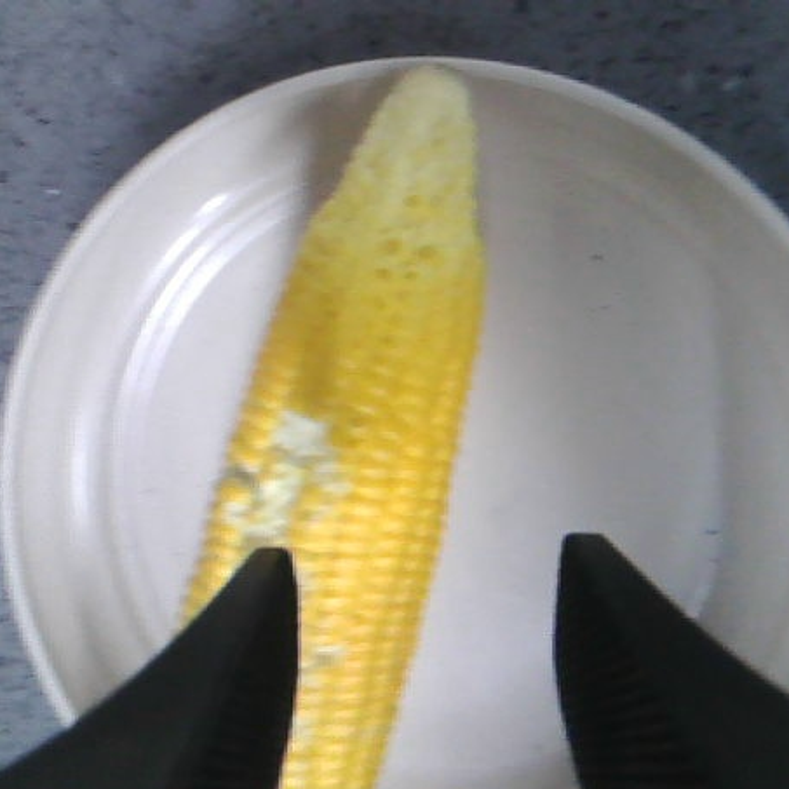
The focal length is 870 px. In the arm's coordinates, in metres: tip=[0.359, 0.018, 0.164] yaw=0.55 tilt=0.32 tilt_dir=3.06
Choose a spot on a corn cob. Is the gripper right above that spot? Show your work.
Corn cob: at (364, 434)
Going straight down, the gripper lands at: (506, 446)
Offset right in the image ≈ -0.023 m
Offset up in the image ≈ 0.009 m
Image right, in the arm's axes = (cos(yaw), sin(yaw)) = (cos(0.55), sin(0.55)) = (0.853, 0.523)
Image up, in the arm's axes = (-sin(yaw), cos(yaw)) = (-0.523, 0.853)
Move = offset right × image right + offset up × image up = -0.023 × (0.853, 0.523) + 0.009 × (-0.523, 0.853) = (-0.024, -0.004) m
New position = tip + move = (0.359, 0.018) + (-0.024, -0.004) = (0.335, 0.014) m
Length of the move = √((-0.024)² + (-0.004)²) = 0.024 m
Lined up (within 0.02 m)? 0.024 ≥ 0.02, so no
